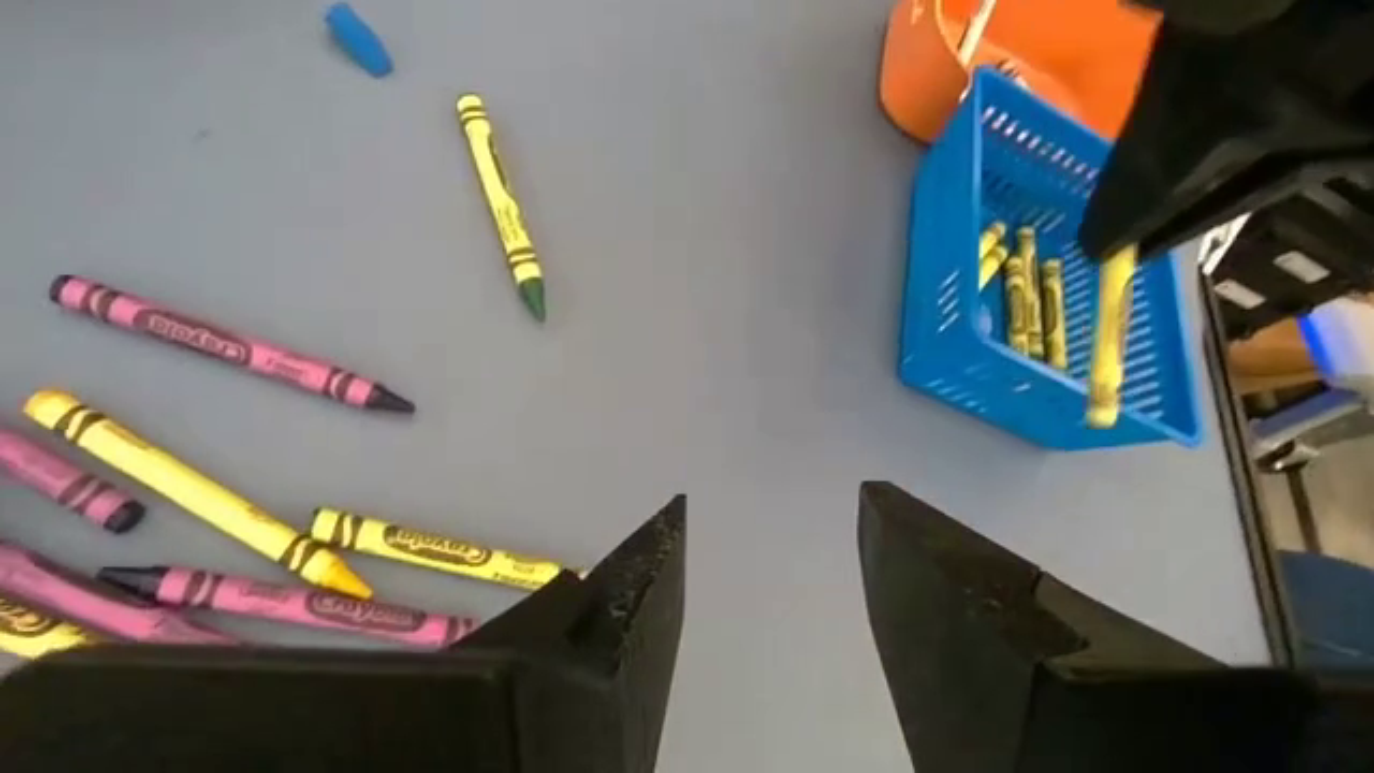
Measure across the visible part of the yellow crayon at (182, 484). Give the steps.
Real size ≈ 9.2 cm
Edge pixels: (32, 396), (369, 594)
Size in the image = sqrt((369 - 32)^2 + (594 - 396)^2) = 391 px
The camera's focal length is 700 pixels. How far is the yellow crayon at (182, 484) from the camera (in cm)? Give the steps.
Distance = focal length * real size / size in the image = 700 * 9.2 / 391 = 16.5 cm
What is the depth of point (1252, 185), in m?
0.189
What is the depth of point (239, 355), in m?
0.189
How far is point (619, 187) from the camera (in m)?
0.270
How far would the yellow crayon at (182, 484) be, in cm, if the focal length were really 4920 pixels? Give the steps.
Distance = focal length * real size / size in the image = 4920 * 9.2 / 391 = 115.8 cm
